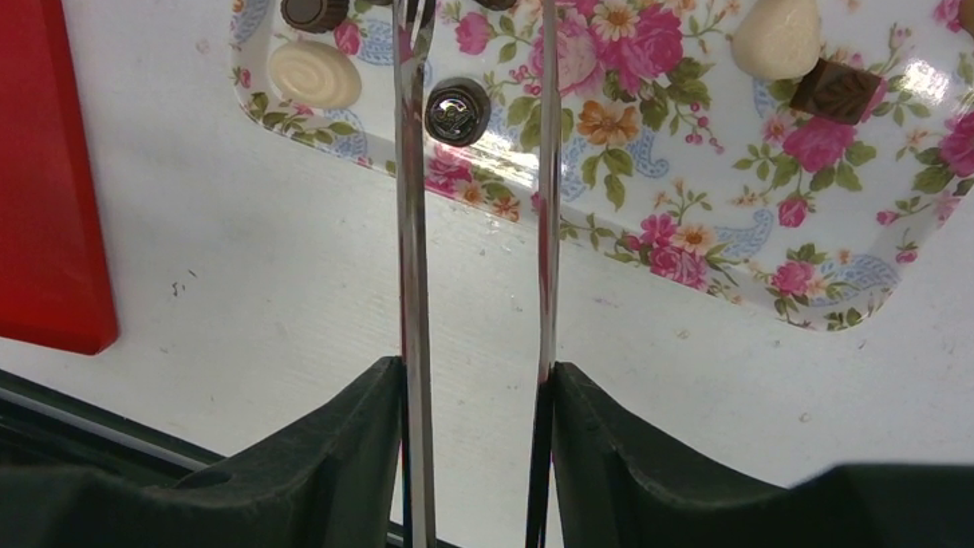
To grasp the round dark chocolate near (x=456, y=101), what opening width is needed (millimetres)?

26 millimetres.

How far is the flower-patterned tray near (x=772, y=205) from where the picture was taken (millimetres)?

248 millimetres.

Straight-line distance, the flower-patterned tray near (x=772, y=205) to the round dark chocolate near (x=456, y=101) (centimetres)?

14.1 centimetres.

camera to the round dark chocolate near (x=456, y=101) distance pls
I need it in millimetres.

234 millimetres.

